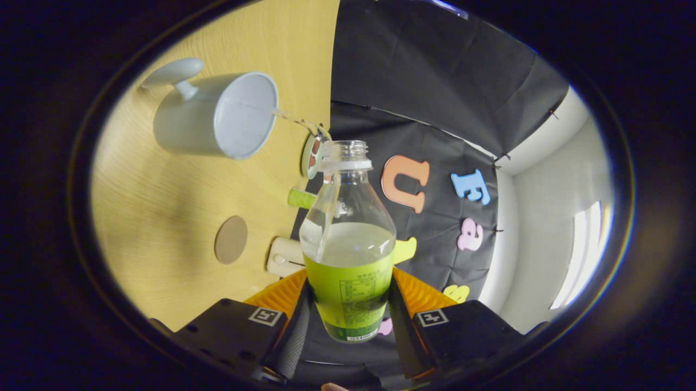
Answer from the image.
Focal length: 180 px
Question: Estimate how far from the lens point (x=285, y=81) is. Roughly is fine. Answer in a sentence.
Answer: Measured from the camera, point (x=285, y=81) is 29 cm away.

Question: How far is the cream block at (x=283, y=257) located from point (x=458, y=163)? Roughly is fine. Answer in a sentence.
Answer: The cream block at (x=283, y=257) and point (x=458, y=163) sit about 113 cm from each other.

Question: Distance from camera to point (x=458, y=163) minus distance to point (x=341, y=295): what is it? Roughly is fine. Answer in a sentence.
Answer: The difference in camera distance, point (x=458, y=163) minus point (x=341, y=295), is 88 cm.

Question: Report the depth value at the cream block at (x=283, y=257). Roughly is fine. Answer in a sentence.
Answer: In camera coordinates, the cream block at (x=283, y=257) has a depth of 42 cm.

